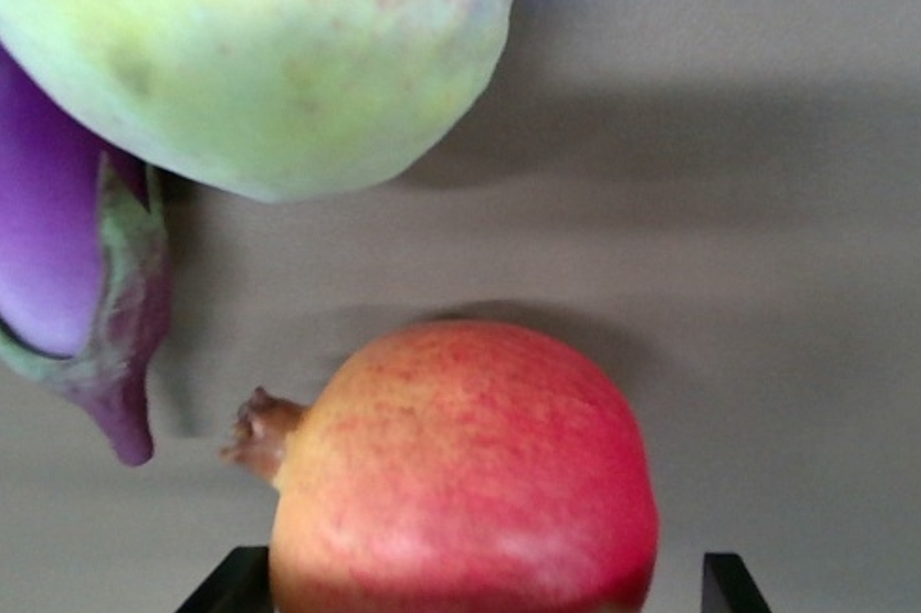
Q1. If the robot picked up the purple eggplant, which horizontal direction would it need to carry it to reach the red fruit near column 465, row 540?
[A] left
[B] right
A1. B

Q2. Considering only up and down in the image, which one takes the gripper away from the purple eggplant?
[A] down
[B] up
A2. A

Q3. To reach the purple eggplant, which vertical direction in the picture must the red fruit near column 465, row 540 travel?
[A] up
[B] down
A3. A

